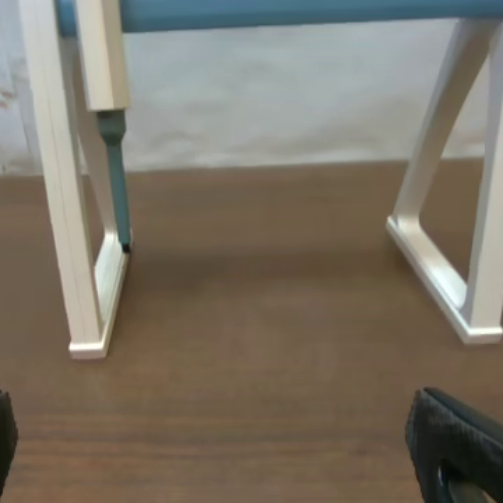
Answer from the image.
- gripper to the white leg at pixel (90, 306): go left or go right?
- left
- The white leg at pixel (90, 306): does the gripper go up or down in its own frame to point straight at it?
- down
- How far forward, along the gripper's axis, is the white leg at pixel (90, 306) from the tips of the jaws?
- 19.5 centimeters
